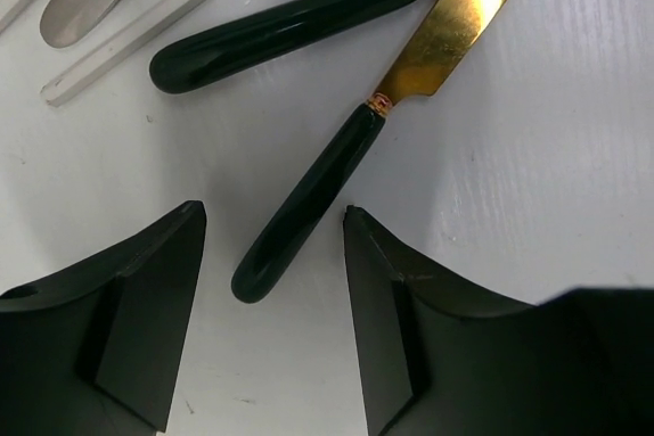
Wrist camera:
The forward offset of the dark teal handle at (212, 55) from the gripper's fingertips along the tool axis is 3.0cm.
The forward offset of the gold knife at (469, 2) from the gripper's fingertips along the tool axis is 3.5cm.
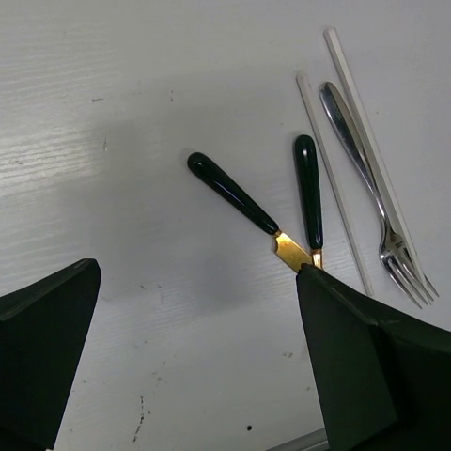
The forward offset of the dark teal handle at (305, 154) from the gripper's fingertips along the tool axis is 12.2cm.
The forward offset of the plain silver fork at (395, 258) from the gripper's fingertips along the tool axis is 9.3cm.
